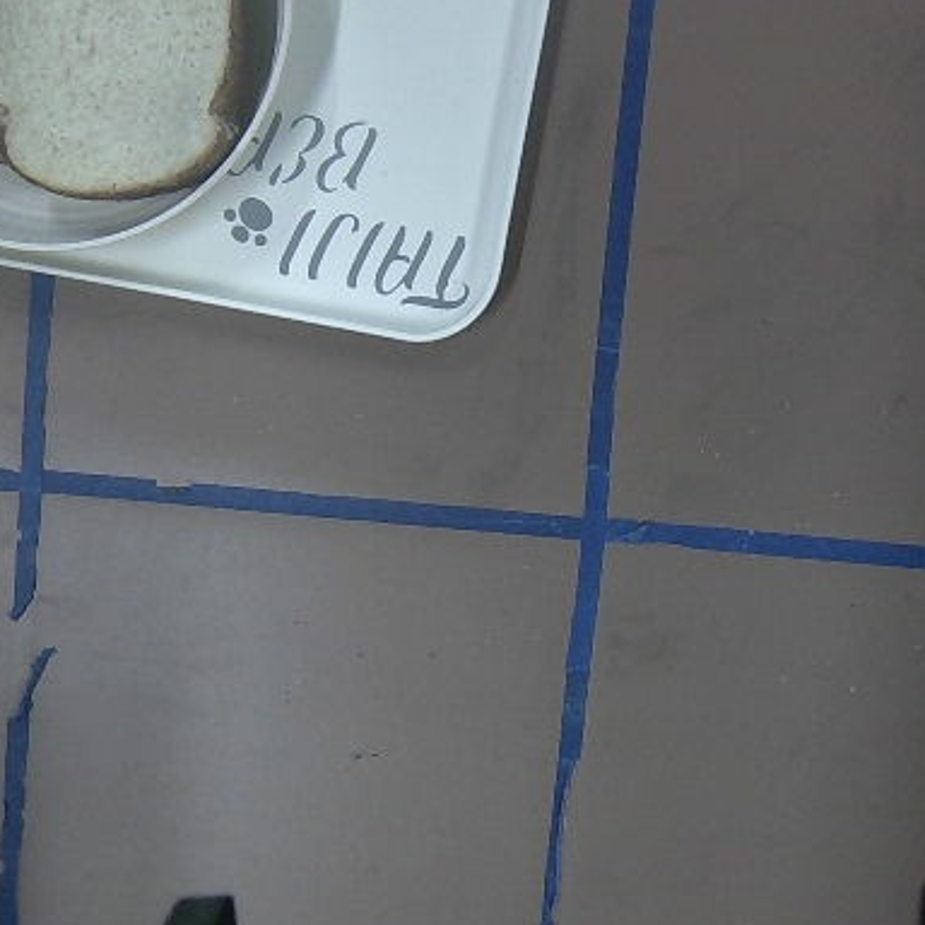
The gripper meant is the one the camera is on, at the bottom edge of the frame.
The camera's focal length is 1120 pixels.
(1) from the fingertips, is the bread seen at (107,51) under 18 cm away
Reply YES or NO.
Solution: NO
